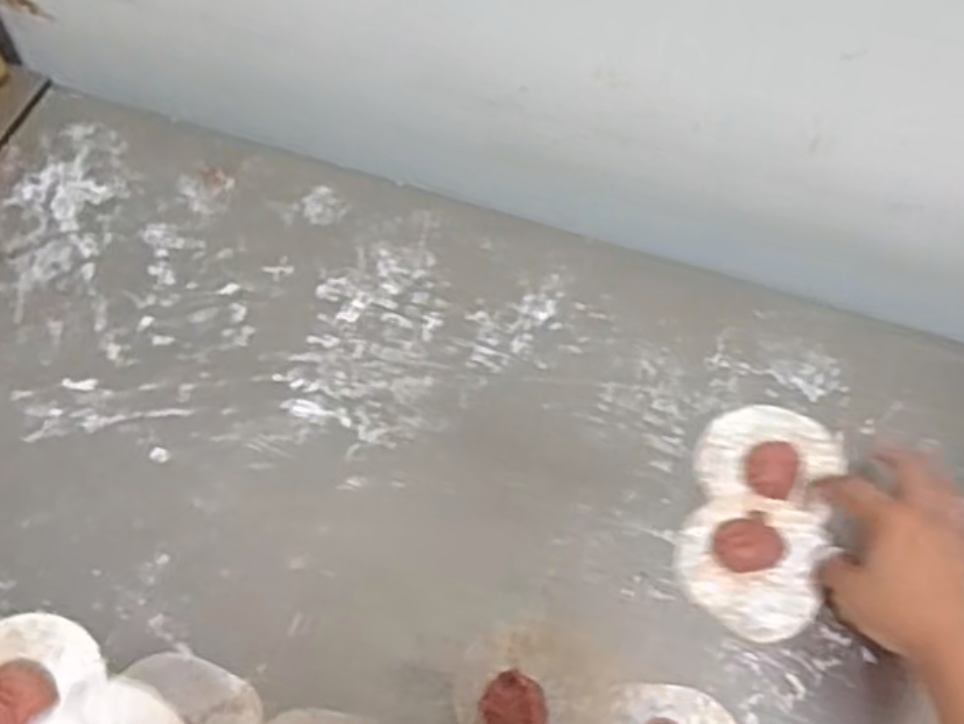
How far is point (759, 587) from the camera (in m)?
0.558
